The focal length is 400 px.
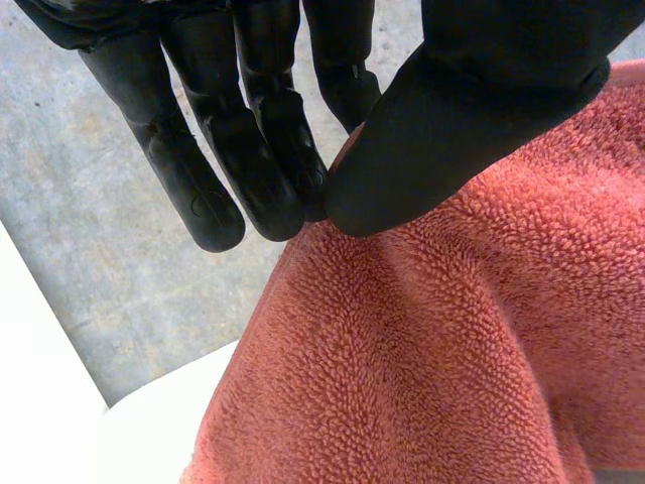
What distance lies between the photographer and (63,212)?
0.616m

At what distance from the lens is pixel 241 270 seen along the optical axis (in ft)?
2.200

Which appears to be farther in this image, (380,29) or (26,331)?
(380,29)

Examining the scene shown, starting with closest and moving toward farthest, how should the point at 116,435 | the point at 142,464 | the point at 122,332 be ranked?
the point at 142,464 < the point at 116,435 < the point at 122,332

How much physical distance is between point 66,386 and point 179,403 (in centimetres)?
18.9

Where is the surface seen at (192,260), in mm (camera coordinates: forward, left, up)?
(655, 216, -25)

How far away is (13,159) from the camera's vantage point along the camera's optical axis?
23.52 inches

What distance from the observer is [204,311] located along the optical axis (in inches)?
26.20

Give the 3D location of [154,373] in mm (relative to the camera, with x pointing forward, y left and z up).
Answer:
(659, 283, -215)

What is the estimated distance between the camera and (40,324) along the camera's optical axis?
573 millimetres

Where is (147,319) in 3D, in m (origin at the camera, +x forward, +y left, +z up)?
(0.651, 0.290, -0.122)

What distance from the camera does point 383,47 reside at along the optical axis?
26.89 inches

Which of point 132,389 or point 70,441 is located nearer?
point 70,441

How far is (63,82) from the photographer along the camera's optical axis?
600 millimetres

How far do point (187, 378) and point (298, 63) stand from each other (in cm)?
53.6

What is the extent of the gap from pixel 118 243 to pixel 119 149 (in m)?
0.149

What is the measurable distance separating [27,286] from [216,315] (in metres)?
0.279

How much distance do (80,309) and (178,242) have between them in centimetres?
18.8

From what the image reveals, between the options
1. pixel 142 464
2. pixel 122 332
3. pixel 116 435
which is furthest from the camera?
pixel 122 332

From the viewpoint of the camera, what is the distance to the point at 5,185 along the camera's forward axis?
0.598 metres

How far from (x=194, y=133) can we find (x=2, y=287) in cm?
34.9

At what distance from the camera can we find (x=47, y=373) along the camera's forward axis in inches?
21.16
